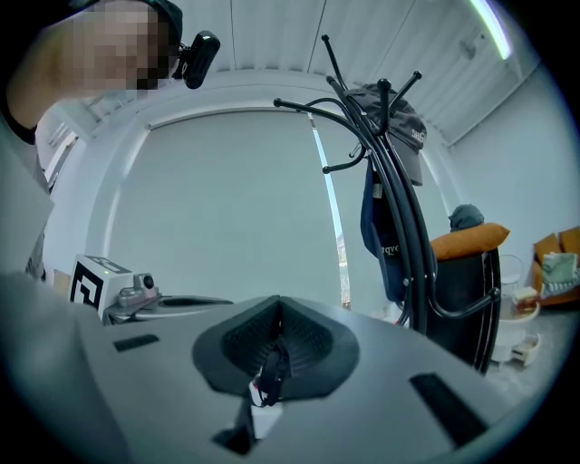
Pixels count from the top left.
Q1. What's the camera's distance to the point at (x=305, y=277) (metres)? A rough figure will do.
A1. Roughly 0.73 m from the viewpoint.

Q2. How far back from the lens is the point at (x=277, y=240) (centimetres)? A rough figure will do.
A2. 76 cm from the camera.

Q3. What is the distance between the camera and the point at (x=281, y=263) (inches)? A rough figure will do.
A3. 29 in or so.

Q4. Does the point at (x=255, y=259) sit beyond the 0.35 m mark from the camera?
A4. Yep

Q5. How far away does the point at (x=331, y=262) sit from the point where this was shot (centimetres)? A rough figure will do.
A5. Somewhere near 76 cm.

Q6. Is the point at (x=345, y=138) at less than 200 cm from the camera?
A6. Yep

